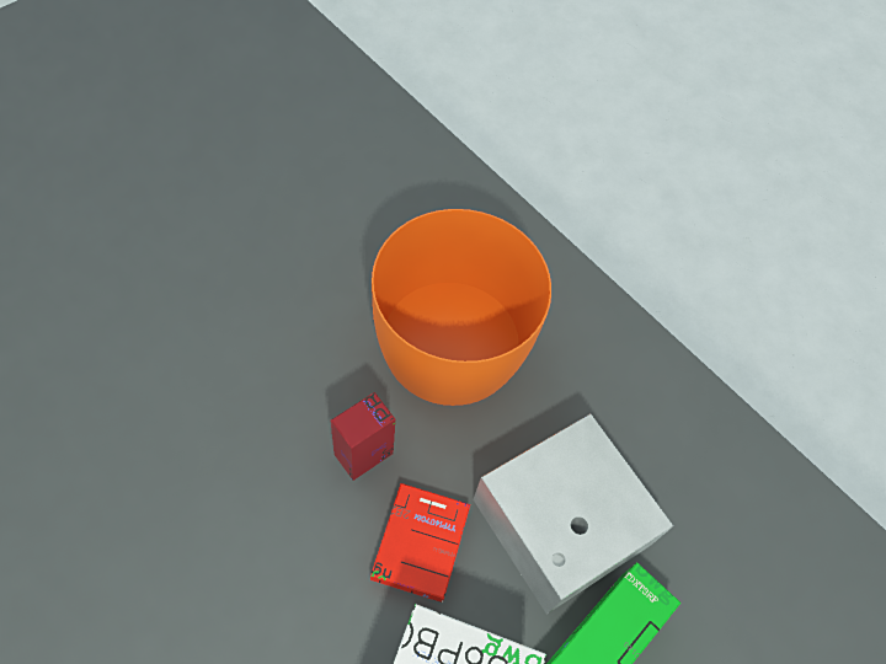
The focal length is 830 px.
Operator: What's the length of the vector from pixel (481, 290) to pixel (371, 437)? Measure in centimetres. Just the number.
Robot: 16
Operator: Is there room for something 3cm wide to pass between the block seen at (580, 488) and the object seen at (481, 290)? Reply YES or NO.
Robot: YES
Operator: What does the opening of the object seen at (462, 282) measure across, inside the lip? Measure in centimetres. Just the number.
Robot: 11
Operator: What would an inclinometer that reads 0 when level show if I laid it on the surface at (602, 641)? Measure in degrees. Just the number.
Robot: 0
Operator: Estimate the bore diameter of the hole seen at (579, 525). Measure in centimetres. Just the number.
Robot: 1
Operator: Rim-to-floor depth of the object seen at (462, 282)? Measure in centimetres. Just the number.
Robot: 8
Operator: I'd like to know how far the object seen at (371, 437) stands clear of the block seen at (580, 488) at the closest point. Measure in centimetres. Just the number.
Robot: 6
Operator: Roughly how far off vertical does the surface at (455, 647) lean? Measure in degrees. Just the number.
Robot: 90
